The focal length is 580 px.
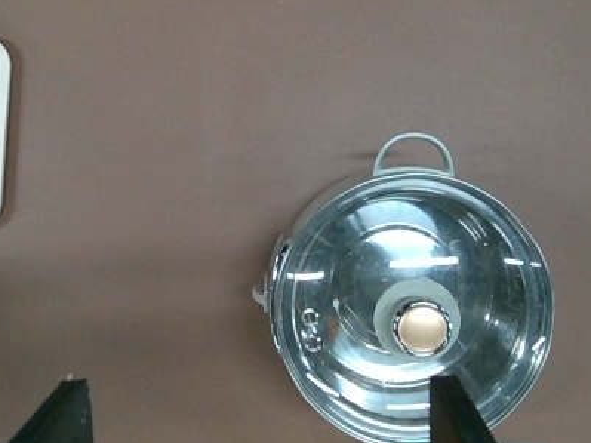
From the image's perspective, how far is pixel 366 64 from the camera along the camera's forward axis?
61.5 cm

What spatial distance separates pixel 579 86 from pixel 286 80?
12.53 inches

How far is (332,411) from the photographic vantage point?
1.731 feet

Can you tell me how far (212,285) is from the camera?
643 mm

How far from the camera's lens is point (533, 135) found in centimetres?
61.3

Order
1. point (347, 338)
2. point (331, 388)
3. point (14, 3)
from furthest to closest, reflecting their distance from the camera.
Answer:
point (14, 3) → point (347, 338) → point (331, 388)

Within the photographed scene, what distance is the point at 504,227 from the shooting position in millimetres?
523

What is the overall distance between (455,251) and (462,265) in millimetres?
17

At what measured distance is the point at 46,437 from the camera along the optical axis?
127 millimetres

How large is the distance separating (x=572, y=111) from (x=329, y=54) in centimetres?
27.1

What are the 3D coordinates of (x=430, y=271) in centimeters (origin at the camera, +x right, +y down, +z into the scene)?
(14.1, 5.2, 60.4)

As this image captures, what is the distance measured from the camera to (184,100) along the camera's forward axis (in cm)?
62.7

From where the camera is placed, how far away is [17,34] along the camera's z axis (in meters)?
0.63

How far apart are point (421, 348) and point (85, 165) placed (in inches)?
16.22

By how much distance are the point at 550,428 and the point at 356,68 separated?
0.45m

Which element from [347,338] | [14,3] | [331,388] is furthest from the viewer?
[14,3]

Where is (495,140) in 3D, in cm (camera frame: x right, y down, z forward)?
(21.7, -8.9, 61.6)

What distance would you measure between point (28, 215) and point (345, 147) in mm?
364

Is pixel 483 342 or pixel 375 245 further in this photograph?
pixel 375 245

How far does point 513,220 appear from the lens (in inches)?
20.14

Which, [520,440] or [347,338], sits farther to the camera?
[520,440]

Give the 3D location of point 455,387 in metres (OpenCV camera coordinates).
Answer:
(0.039, 0.040, 0.142)
